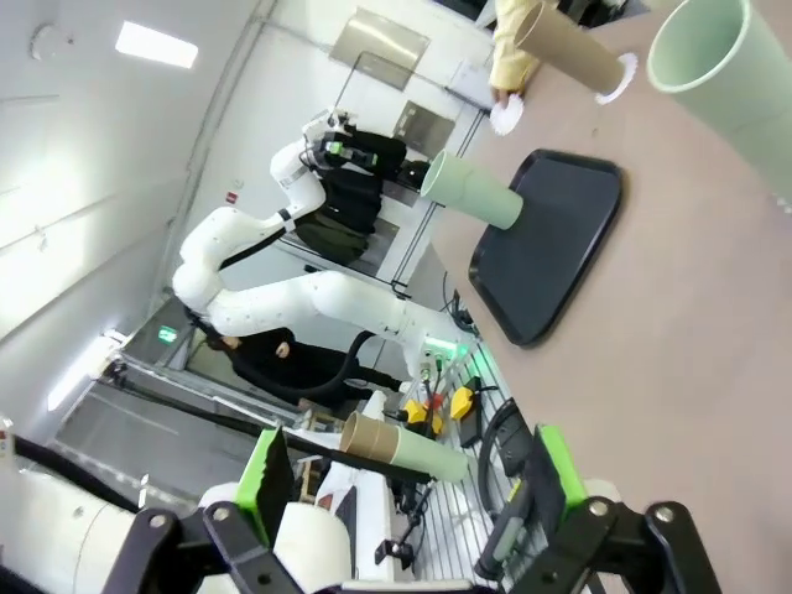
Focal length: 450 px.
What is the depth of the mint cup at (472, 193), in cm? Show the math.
Real span ≈ 7.6 cm
Edge pixels: (463, 212), (484, 171)
Span in the image = √((484 - 463)² + (212 - 171)²) = 46 px
Depth = focal length · real span / span in the image = 450 · 7.6 / 46 = 74.3 cm
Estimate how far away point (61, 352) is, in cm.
280.1
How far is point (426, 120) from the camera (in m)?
4.096
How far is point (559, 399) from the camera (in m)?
0.449
